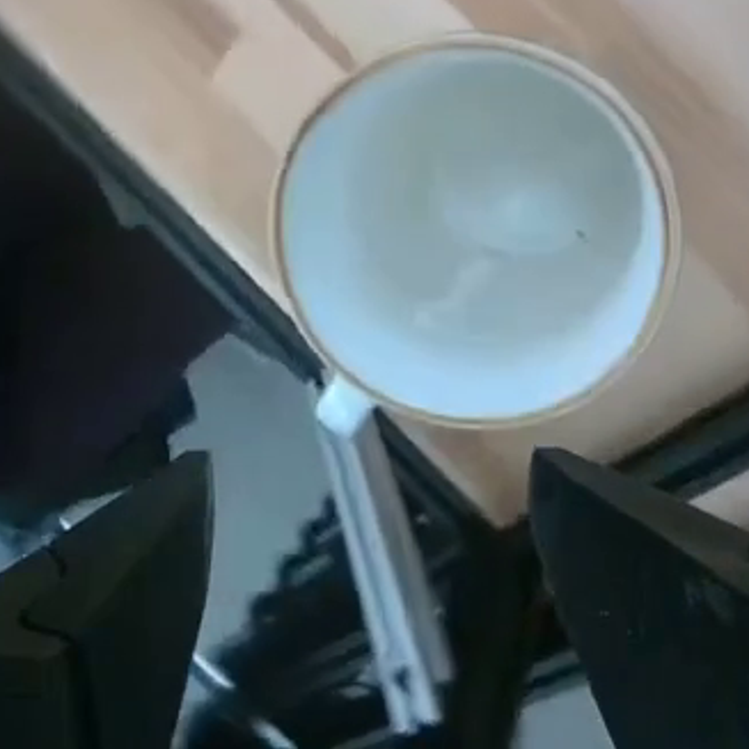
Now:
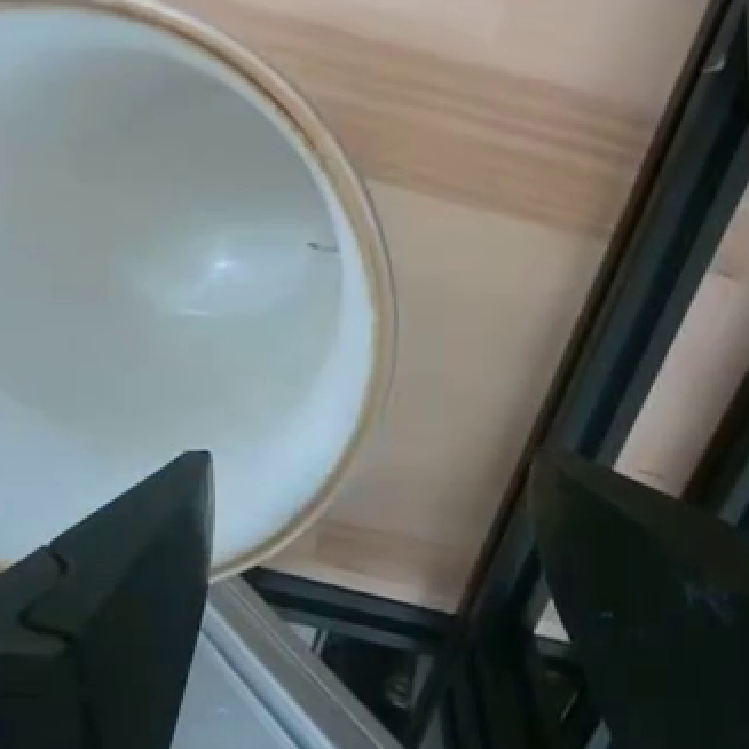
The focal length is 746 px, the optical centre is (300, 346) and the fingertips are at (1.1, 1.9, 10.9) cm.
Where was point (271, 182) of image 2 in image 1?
[581, 174]
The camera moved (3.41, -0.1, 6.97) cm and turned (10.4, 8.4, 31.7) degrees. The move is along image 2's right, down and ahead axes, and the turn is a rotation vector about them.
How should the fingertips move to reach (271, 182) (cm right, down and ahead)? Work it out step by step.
Same point in image 1: (581, 174)
Lens distortion: small
Without the rotation = (581, 174) rotated by (-10.4, -8.4, -31.7) degrees = (373, 225)
Shift in x = 373 - 271 = 102 px
Pixels from centre = 373 - 300 = 73 px
Depth = (focal length × move right - pixels from centre × move ahead) / shift = (746 × 3.41 - 73 × 6.97) / 102 = (2543.86 - 508.81) / 102 = 2035.05 / 102 = 20.0 cm
Right of the camera = (x - centre x) × depth / focal length = (271 - 300) × 20.0 / 746 = -0.8 cm
Down from the camera = (y - centre y) × depth / focal length = (182 - 346) × 20.0 / 746 = -4.4 cm
Offset = (right, down, depth) - fingertips = (-0.8, -4.4, 20.0) - (1.1, 1.9, 10.9) = (-1.9, -6.3, 9.1) cm
If I closed now, would that point be between the fingertips? no
